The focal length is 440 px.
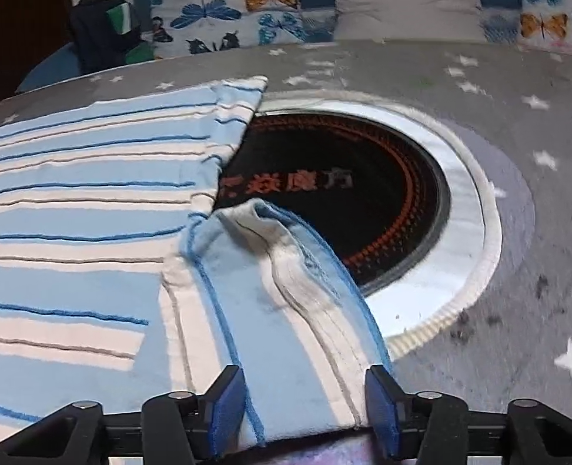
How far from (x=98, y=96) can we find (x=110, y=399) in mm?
435

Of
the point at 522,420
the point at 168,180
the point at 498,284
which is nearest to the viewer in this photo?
the point at 522,420

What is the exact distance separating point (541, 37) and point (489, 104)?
1.507 m

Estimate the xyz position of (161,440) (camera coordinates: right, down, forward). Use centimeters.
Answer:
(-2.4, 3.9, 7.5)

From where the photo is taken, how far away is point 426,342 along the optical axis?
19.0 centimetres

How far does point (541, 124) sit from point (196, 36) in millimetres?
1466

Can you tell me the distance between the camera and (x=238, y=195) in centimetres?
30.0

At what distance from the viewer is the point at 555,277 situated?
0.207m

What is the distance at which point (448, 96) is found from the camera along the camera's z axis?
389 mm

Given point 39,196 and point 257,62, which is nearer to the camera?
point 39,196

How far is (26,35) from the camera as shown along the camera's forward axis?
201.7 centimetres

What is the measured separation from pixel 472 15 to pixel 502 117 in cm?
142.8

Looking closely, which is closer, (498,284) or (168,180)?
(498,284)

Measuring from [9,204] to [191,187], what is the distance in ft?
0.549

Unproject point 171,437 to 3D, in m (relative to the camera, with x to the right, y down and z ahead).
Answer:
(-0.022, 0.039, 0.076)

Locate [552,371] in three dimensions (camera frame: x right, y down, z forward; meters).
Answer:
(0.120, 0.061, 0.165)

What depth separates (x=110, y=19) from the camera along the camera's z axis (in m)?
1.234

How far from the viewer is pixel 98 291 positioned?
0.230m

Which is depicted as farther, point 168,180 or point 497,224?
point 168,180

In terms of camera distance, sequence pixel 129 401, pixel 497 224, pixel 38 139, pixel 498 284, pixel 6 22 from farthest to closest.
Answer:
1. pixel 6 22
2. pixel 38 139
3. pixel 497 224
4. pixel 498 284
5. pixel 129 401

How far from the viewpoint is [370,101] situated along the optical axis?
392mm

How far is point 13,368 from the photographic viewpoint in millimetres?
193

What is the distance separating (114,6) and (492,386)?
152.1 cm
